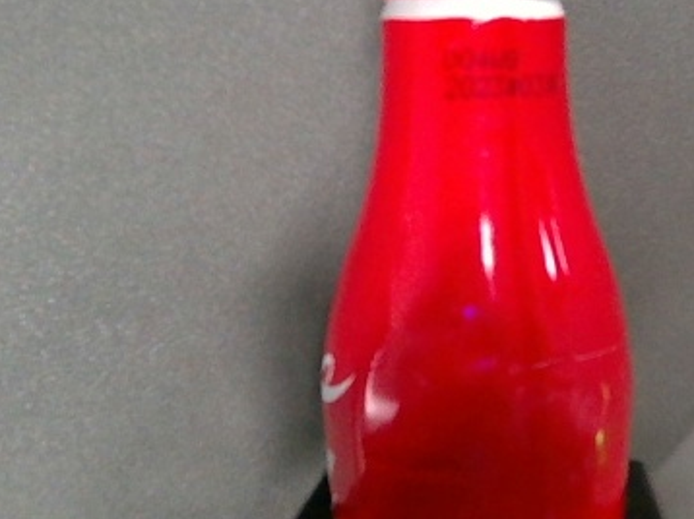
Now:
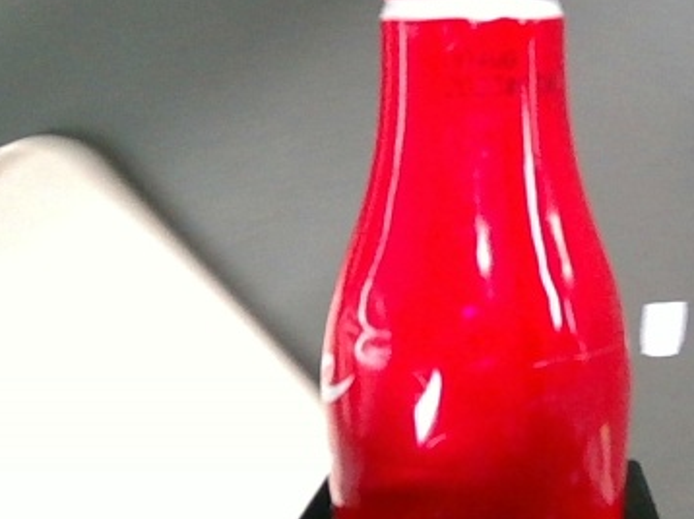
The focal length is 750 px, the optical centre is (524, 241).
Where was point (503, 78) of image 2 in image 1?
moved
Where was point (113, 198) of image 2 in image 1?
out of view
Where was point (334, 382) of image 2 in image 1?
on the gripper
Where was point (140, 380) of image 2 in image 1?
out of view
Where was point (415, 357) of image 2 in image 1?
moved
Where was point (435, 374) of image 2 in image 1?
moved
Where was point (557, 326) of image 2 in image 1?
moved
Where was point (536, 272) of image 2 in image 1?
moved
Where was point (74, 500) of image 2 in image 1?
out of view
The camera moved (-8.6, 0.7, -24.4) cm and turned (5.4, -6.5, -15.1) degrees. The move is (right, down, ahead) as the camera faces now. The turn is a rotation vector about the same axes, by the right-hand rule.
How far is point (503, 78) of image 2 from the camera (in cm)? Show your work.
In image 1: it moved, so can't triangulate
Depth by eye ≈ 9.2 cm
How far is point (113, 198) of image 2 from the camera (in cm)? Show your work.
In image 1: out of view, so can't triangulate
Depth by eye ≈ 37.2 cm
